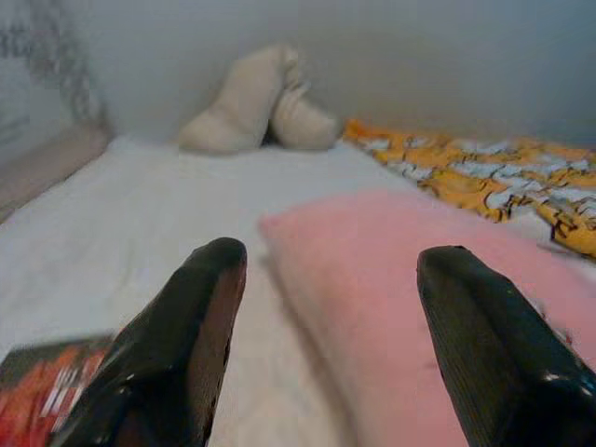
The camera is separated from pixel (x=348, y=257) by 32.1cm.
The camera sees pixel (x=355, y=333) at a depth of 25.4cm.
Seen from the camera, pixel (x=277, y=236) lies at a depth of 43.5cm.
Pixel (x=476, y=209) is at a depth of 71.3cm.
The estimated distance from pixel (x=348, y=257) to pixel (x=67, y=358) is 27.3cm.
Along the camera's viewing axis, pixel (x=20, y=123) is 80.4cm out.
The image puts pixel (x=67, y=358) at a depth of 35.0cm.
